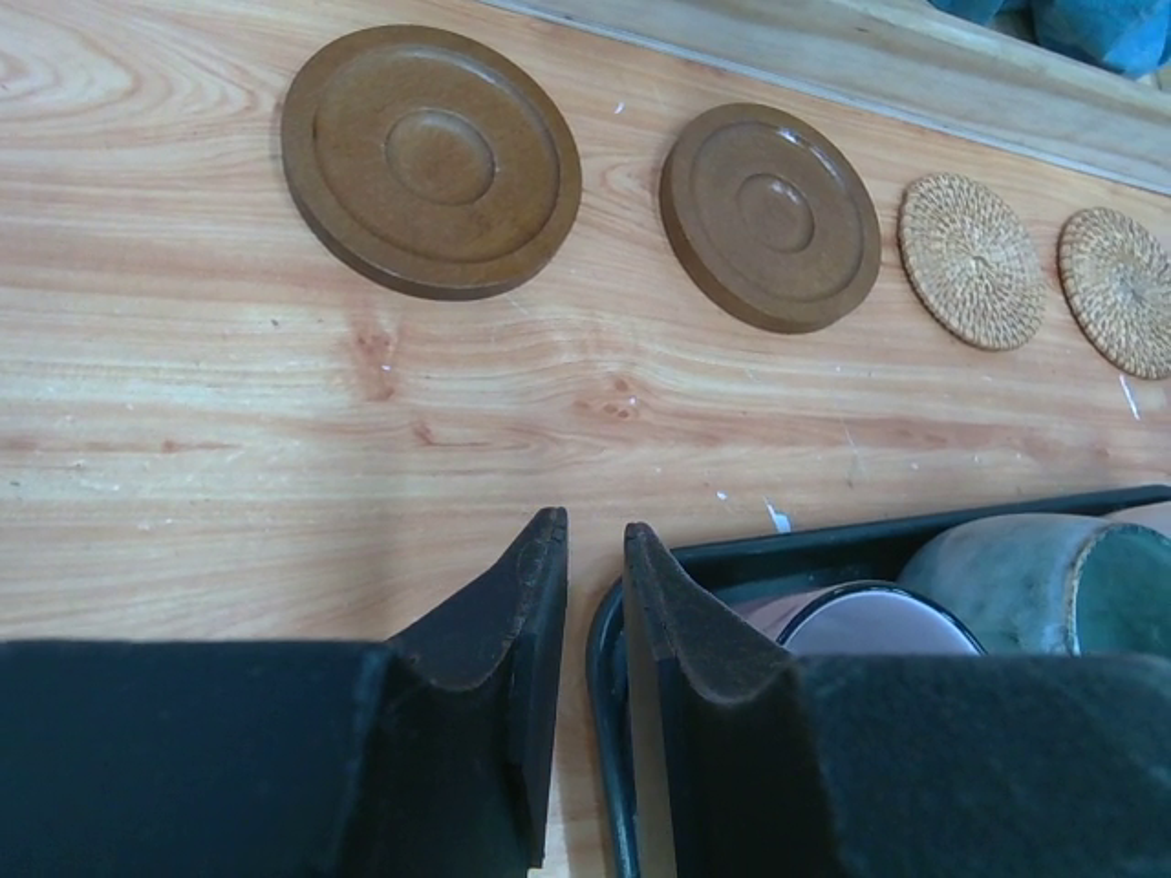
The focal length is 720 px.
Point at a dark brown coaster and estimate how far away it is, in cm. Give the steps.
Pixel: (432, 169)
Endpoints: (289, 93), (566, 231)
Size in the image = sqrt((566 - 289)^2 + (231 - 93)^2) = 309 px
True size ≈ 10.7 cm
Depth = focal length * true size / size in the image = 720 * 10.7 / 309 = 24.9 cm
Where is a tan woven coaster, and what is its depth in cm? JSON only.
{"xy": [1117, 269], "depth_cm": 40.9}
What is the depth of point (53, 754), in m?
0.031
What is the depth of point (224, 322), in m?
0.228
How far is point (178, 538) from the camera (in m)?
0.209
